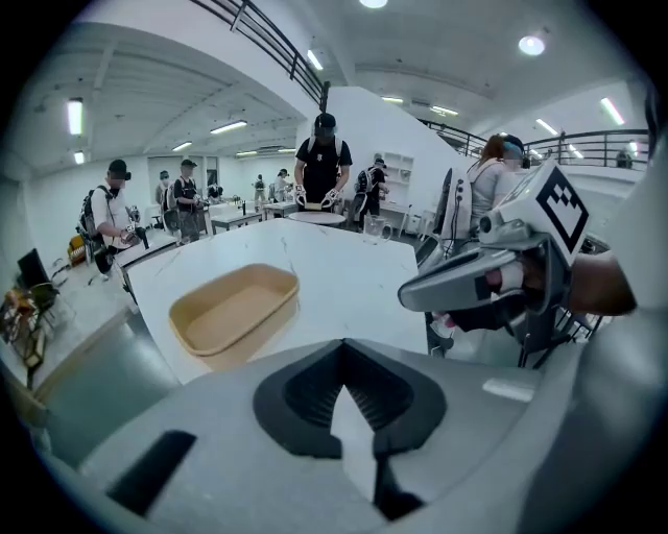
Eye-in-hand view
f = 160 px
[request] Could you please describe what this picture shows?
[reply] A fisheye view past a gripper shows a white table in a bright room, where several people wearing caps and backpacks stand at other tables.
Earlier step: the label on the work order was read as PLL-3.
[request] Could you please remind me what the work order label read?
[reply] PLL-3
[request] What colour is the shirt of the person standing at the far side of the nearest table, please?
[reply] Black
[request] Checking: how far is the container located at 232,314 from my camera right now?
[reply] Maybe 21.6 centimeters.
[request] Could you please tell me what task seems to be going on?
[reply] Handling tabletop items with hand-held grippers
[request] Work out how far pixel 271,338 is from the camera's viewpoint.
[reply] I'd say 19.5 centimeters.
